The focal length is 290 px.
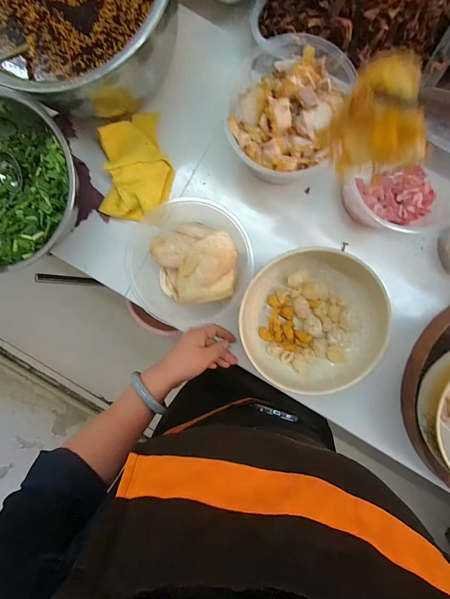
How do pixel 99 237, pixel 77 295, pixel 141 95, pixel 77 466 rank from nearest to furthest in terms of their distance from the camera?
pixel 77 466
pixel 141 95
pixel 99 237
pixel 77 295

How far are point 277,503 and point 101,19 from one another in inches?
21.71

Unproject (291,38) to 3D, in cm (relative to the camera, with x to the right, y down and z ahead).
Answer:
(8.5, -33.2, 36.5)

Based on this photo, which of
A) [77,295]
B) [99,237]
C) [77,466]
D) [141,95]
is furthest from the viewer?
[77,295]

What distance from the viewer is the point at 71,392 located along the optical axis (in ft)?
4.17

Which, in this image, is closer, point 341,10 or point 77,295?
point 341,10

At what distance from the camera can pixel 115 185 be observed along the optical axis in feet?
1.49

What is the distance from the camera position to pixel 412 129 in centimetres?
20.9

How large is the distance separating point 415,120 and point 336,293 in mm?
270

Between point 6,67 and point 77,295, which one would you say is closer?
point 6,67

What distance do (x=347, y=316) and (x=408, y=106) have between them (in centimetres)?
29.1

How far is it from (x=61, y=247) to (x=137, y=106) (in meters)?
0.27

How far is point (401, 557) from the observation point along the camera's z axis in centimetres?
17.9

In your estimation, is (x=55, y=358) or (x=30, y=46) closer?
(x=30, y=46)

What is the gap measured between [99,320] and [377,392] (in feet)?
4.00

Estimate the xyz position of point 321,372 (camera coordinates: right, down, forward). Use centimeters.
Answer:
(14.9, 11.3, 44.3)

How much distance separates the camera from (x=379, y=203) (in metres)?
0.41

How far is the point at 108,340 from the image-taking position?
54.22 inches

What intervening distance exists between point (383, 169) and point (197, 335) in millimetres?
388

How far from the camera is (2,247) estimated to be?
1.405ft

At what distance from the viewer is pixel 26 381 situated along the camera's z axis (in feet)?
4.18

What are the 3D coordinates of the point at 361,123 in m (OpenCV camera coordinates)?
(0.109, -0.140, 0.228)

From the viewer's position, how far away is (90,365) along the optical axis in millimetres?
1376
